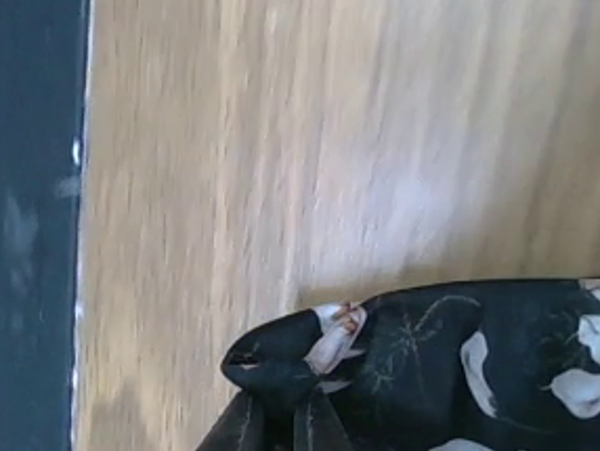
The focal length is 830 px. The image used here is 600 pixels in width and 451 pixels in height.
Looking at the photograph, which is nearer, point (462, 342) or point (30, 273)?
point (462, 342)

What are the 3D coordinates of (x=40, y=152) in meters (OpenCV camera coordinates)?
(-0.055, -0.015, 0.178)

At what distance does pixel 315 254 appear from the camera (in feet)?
0.515

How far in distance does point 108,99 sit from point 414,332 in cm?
7.7

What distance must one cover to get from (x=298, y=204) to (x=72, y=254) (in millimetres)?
56

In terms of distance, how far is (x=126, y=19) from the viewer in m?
0.163

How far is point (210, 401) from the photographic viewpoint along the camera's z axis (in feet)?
0.570

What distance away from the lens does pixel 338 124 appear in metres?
0.150

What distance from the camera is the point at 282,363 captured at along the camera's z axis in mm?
150

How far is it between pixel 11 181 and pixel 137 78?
4.1cm

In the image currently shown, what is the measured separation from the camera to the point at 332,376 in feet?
0.487

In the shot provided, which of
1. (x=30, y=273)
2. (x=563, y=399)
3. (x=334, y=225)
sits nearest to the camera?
(x=563, y=399)

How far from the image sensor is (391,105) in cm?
14.5

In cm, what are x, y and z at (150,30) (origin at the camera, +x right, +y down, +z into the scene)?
(-2.8, -3.7, 16.1)

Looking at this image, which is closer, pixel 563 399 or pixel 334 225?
pixel 563 399

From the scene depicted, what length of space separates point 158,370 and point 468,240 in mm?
74

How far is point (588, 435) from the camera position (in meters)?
0.130

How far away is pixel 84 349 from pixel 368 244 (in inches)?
2.87

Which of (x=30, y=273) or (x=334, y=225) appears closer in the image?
(x=334, y=225)

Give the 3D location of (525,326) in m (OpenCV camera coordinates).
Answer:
(0.037, 0.017, 0.134)

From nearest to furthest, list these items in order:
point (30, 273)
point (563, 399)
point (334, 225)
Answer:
1. point (563, 399)
2. point (334, 225)
3. point (30, 273)

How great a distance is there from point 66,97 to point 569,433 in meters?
0.117

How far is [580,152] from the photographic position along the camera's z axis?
0.441 ft
